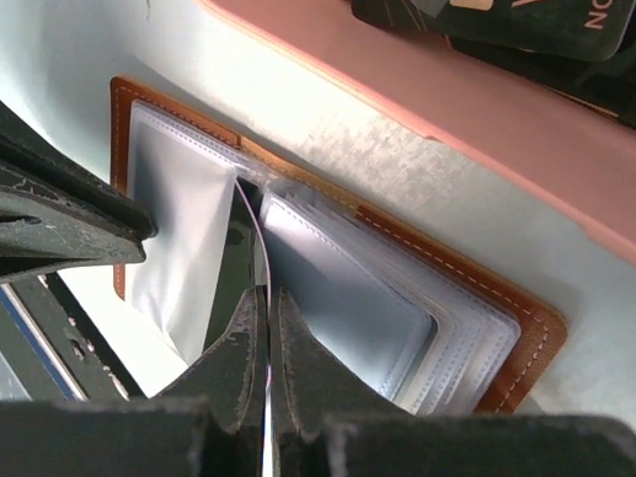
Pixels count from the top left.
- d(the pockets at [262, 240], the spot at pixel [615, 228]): 3.8 in
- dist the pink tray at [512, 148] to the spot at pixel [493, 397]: 3.0 in
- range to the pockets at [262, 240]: 5.9 in
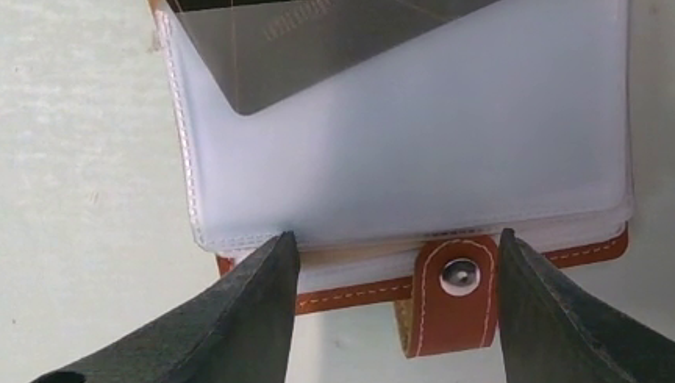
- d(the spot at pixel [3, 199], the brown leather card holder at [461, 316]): 4.4 in
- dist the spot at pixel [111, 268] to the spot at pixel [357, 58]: 3.3 in
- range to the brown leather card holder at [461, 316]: 6.3 in
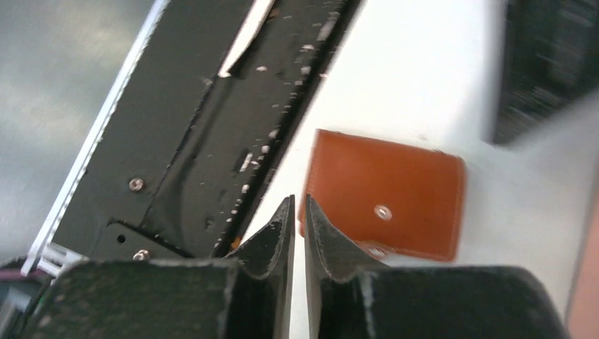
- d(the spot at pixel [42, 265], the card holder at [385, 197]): 10.3 in
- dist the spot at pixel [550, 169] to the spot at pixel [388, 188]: 5.3 in
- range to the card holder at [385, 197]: 7.9 in
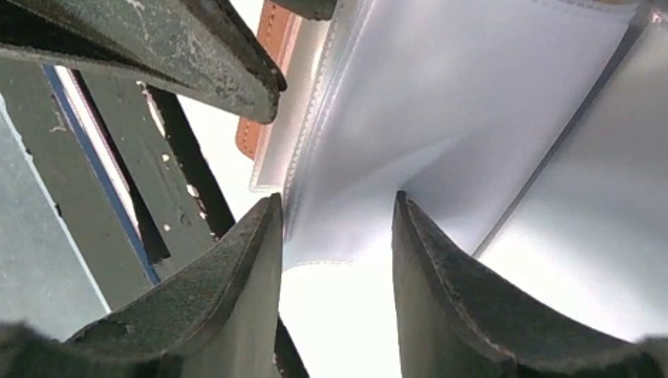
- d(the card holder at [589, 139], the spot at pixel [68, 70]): 9.0 in
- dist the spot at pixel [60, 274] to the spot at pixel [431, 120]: 12.3 in
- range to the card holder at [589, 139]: 5.1 in
